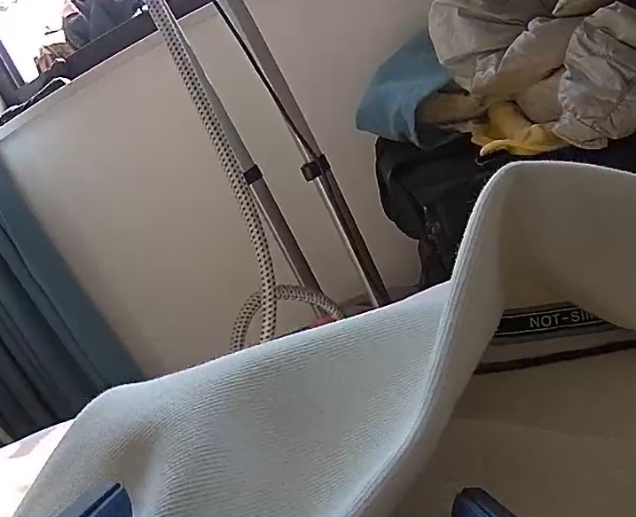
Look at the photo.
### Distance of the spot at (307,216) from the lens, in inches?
The depth is 53.7 in.

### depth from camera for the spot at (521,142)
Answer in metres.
It's roughly 0.939 m from the lens.

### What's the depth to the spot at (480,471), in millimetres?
I'd say 194 mm.

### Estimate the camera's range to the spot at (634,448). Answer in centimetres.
The depth is 18.3 cm.

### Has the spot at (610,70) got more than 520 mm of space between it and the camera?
yes

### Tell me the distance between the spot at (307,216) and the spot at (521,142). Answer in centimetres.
About 53.8 cm.

